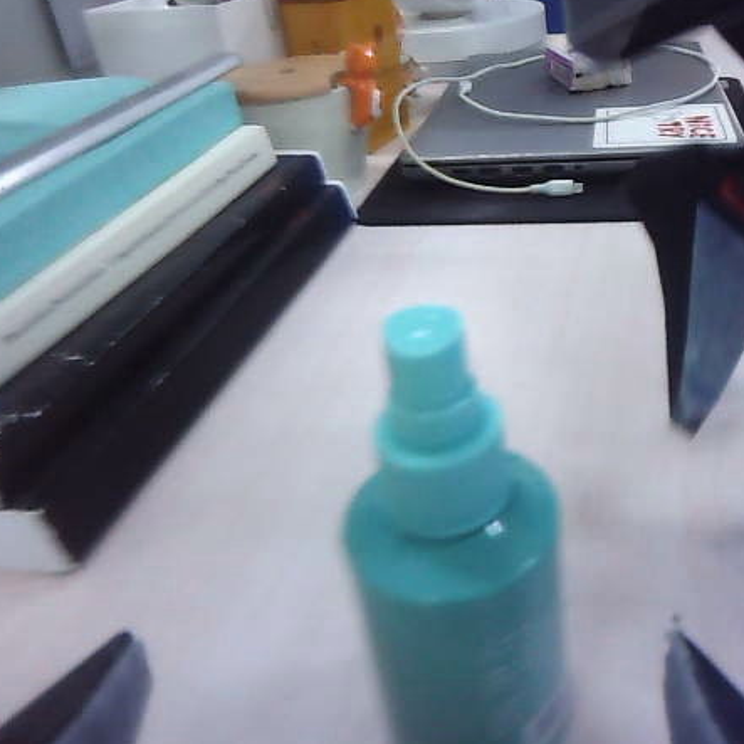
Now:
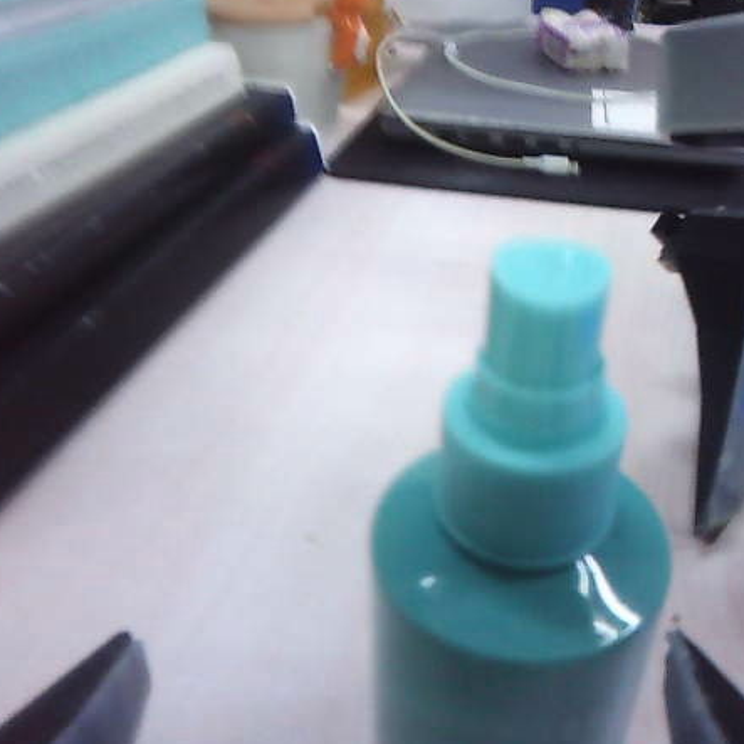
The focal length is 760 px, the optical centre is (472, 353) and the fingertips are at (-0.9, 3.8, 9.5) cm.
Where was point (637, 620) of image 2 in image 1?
[533, 561]
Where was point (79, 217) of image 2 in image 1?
[145, 297]
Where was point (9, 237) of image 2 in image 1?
[91, 322]
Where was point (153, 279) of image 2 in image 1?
[210, 339]
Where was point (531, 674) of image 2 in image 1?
[455, 611]
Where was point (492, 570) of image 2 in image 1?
[422, 542]
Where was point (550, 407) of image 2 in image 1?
[438, 421]
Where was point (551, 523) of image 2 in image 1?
[454, 502]
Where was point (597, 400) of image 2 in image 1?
[476, 407]
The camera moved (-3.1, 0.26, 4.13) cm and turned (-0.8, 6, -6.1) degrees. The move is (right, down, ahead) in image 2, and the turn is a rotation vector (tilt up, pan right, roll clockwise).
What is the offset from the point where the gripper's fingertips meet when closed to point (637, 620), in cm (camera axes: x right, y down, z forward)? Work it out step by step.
In image 1: (533, 561)
Lens distortion: small
With the camera's turn undone = (533, 561) rotated by (0.8, -6, 6.1) degrees = (432, 550)
Parallax in x = 432 - 637 = -205 px
Pixels from centre = 432 - 472 = -40 px
Depth = (focal length * move right - pixels from centre * move ahead) / parallax = (760 * (-3.1) - (-40) * 4.13) / (-205) = (-2356 - (-165.2)) / (-205) = -2190.8 / (-205) = 10.7 cm
Right of the camera = (x - centre x) * depth / focal length = (637 - 472) * 10.7 / 760 = 2.3 cm
Down from the camera = (y - centre y) * depth / focal length = (620 - 353) * 10.7 / 760 = 3.8 cm
From the fingertips = (right, down, depth) - fingertips = (2.3, 3.8, 10.7) - (-0.9, 3.8, 9.5) = (3.2, 0.0, 1.2) cm
Would closing now pinch that exact spot? maybe
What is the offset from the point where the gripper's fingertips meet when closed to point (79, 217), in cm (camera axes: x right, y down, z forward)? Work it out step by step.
In image 1: (145, 297)
Lens distortion: small
With the camera's turn undone = (145, 297) rotated by (0.8, -6, 6.1) degrees = (54, 242)
Parallax in x = 54 - 79 = -25 px
Pixels from centre = 54 - 472 = -418 px
Depth = (focal length * move right - pixels from centre * move ahead) / parallax = (760 * (-3.1) - (-418) * 4.13) / (-25) = (-2356 - (-1726.34)) / (-25) = -629.66 / (-25) = 25.2 cm
Right of the camera = (x - centre x) * depth / focal length = (79 - 472) * 25.2 / 760 = -13.0 cm
Down from the camera = (y - centre y) * depth / focal length = (217 - 353) * 25.2 / 760 = -4.5 cm
From the fingertips = (right, down, depth) - fingertips = (-13.0, -4.5, 25.2) - (-0.9, 3.8, 9.5) = (-12.1, -8.3, 15.7) cm
Would closing now pinch that exact spot? no
